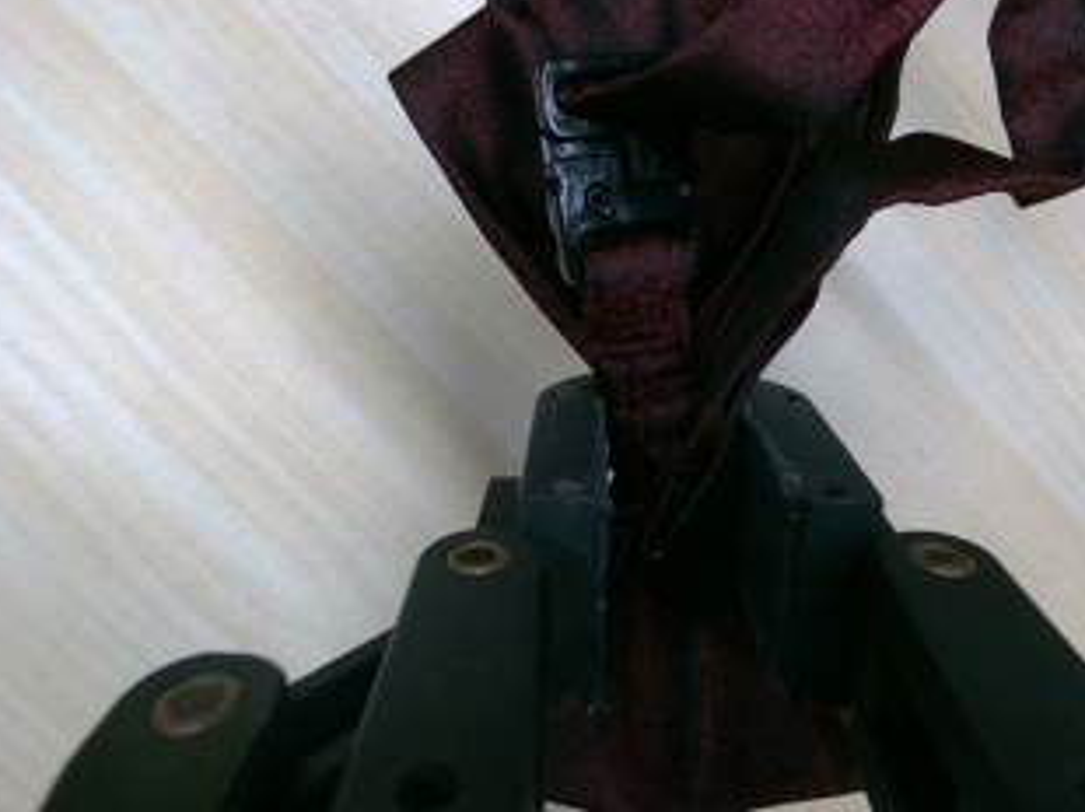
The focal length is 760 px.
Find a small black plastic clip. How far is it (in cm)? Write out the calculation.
Pixel: (621, 187)
Edges: (547, 177), (680, 146)
Apparent size = √((680 − 547)² + (177 − 146)²) = 137 px
Physical size ≈ 1.6 cm
Distance from the camera = focal length × physical size / apparent size = 760 × 1.6 / 137 = 8.9 cm
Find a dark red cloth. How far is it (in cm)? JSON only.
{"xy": [775, 75], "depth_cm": 8.1}
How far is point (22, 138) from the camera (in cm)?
13.7
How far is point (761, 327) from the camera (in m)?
0.091
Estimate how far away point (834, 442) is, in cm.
8.7
